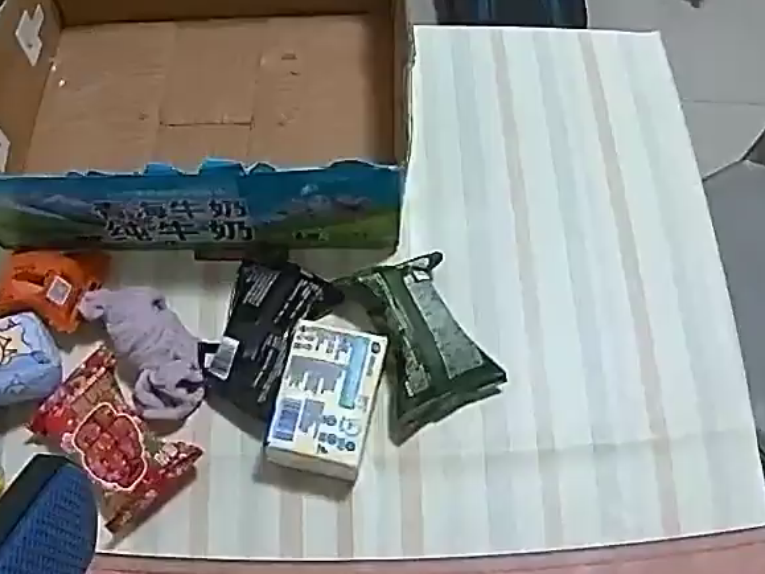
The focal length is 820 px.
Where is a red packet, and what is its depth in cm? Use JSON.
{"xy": [83, 419], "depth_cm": 53.0}
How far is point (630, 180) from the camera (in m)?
0.693
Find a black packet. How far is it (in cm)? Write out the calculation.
Position in the image: (275, 294)
Endpoints: (218, 401), (300, 267)
Apparent size = √((300 − 218)² + (401 − 267)²) = 157 px
Real size ≈ 11.7 cm
Depth = focal length × real size ÷ apparent size = 820 × 11.7 ÷ 157 = 61.1 cm
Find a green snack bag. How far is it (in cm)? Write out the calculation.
Position in the image: (436, 367)
Endpoints: (374, 267), (451, 410)
Apparent size = √((451 − 374)² + (410 − 267)²) = 162 px
Real size ≈ 11.5 cm
Depth = focal length × real size ÷ apparent size = 820 × 11.5 ÷ 162 = 58.2 cm
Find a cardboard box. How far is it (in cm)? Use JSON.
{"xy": [216, 80], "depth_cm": 71.0}
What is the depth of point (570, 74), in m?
0.748
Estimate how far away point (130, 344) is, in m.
0.553
